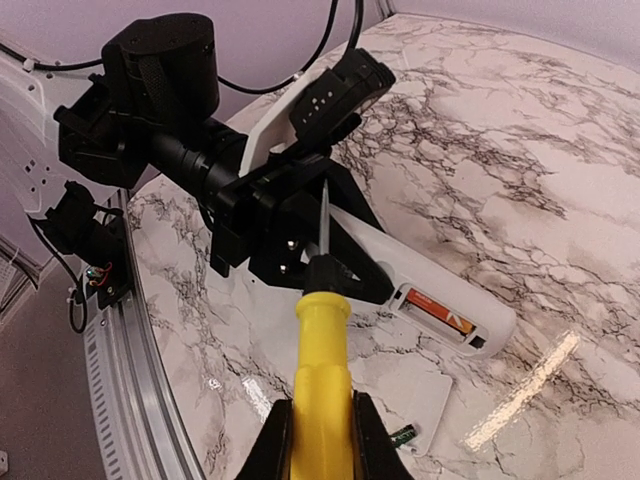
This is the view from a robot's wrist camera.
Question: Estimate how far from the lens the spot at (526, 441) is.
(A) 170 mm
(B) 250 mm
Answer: A

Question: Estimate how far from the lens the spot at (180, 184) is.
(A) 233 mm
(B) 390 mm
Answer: A

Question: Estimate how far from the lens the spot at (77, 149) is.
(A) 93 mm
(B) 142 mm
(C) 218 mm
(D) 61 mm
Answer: C

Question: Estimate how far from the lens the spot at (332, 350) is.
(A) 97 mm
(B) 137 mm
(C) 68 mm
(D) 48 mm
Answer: A

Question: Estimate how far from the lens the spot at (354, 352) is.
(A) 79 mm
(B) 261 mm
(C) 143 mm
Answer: B

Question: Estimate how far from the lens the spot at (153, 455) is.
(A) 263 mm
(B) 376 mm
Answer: A

